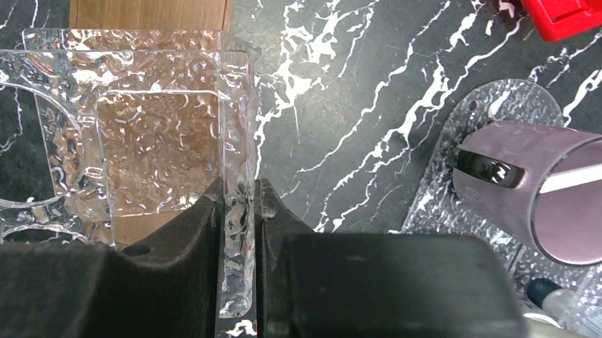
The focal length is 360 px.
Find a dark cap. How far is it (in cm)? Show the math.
Position in the image: (541, 286)
Endpoints: (530, 300), (550, 280)
Span in the image = √((550 - 530)² + (300 - 280)²) = 28 px
Physical span ≈ 2.5 cm
Distance from the camera = focal length × physical span / span in the image = 360 × 2.5 / 28 = 32.1 cm
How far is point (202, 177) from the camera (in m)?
0.120
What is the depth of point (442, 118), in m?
0.296
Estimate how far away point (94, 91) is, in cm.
10.3
